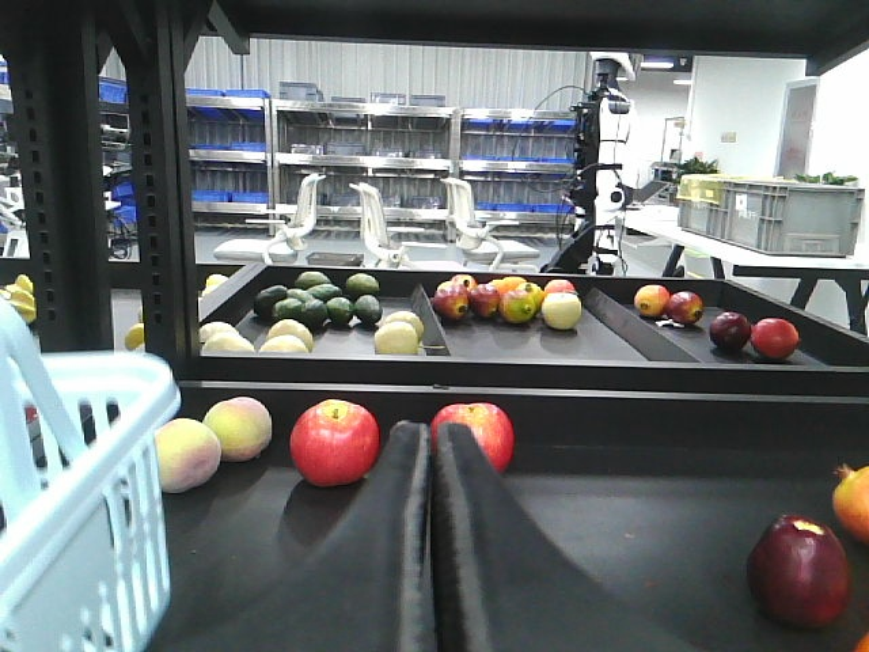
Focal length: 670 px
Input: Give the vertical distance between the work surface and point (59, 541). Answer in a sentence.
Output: Its height is 21.0 cm.
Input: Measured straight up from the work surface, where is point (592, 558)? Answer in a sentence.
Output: Its height is 0.0 cm.
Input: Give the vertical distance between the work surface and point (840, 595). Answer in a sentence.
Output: Its height is 4.9 cm.
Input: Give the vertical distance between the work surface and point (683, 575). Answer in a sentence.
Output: Its height is 0.0 cm.
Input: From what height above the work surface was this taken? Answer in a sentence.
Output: The camera is at 38.8 cm.
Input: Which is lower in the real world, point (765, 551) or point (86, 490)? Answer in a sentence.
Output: Point (765, 551) is lower.
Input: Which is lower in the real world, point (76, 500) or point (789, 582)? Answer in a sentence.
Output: Point (789, 582) is lower.
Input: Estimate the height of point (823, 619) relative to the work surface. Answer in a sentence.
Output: It's 3.2 cm up.
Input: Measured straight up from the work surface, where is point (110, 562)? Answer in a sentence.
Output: It's 15.9 cm up.
